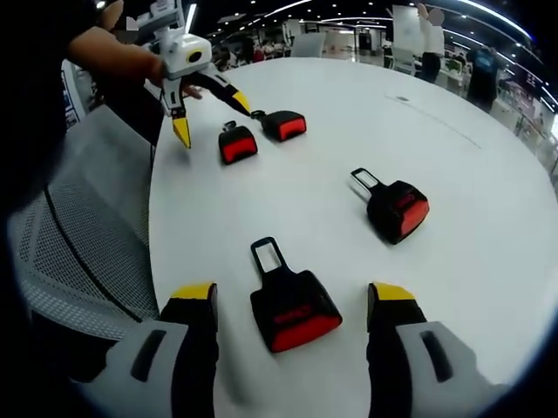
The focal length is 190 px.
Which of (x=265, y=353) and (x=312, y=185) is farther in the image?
(x=312, y=185)

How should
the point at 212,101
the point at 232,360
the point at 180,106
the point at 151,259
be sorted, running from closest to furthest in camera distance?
the point at 232,360, the point at 151,259, the point at 180,106, the point at 212,101

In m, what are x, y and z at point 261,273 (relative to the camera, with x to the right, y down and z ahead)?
(-0.019, 0.053, 0.138)

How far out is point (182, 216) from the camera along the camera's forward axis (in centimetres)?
19.9

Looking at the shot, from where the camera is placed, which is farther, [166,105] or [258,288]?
[166,105]

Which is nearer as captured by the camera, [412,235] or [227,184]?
[412,235]

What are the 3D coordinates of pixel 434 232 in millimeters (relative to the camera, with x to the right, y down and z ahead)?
(151, 28, 139)

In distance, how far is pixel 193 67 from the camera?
0.20 meters

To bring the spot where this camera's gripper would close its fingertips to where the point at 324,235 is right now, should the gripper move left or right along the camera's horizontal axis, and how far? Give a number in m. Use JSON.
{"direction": "right", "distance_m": 0.031}

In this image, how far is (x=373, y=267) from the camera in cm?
13.2

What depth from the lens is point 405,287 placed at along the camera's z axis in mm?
115

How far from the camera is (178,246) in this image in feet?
0.56

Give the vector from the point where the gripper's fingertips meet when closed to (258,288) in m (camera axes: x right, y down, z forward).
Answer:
(-0.025, 0.005, 0.010)

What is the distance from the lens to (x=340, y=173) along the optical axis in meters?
0.21

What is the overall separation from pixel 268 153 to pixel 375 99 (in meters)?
0.36

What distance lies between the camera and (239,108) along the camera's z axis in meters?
0.27

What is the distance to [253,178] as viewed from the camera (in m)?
0.23

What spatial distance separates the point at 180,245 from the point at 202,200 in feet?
0.21

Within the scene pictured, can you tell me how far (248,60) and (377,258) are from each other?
4.83 meters

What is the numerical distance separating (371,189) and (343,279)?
9.1cm

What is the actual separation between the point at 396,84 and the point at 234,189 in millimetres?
776

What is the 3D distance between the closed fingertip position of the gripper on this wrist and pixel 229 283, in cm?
5.3

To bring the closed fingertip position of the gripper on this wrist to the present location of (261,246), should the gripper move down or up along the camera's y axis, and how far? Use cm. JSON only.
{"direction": "up", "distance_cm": 2.6}

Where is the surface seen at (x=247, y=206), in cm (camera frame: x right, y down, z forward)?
(-4.0, 0.1, 19.5)

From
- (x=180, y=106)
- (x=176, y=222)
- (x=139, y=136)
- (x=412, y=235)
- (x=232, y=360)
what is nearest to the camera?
(x=232, y=360)

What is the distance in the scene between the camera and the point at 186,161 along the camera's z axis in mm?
285

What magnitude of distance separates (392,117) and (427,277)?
33.0cm
